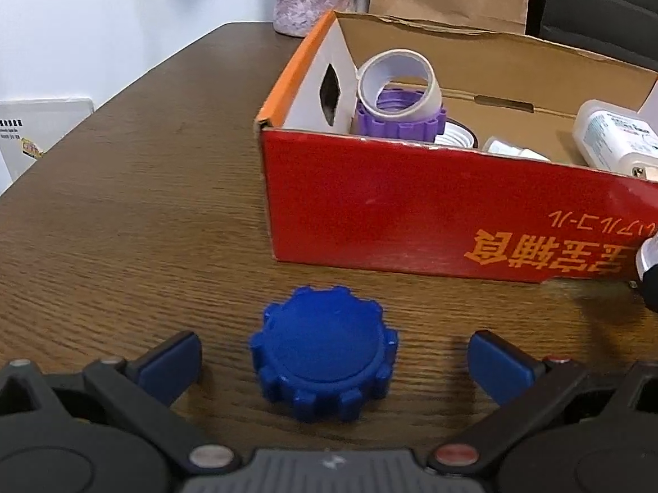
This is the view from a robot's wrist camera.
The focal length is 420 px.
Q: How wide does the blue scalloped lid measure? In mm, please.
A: 53
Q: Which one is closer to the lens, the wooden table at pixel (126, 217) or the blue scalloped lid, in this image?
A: blue scalloped lid
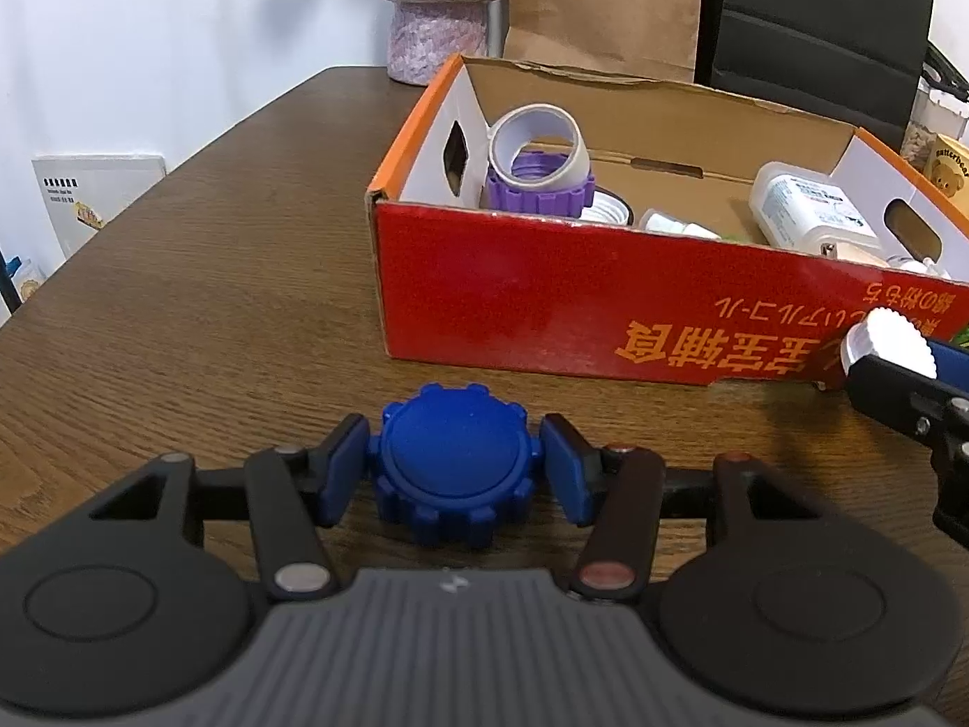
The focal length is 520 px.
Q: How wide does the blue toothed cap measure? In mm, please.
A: 44
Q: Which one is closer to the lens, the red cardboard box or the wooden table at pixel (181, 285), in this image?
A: red cardboard box
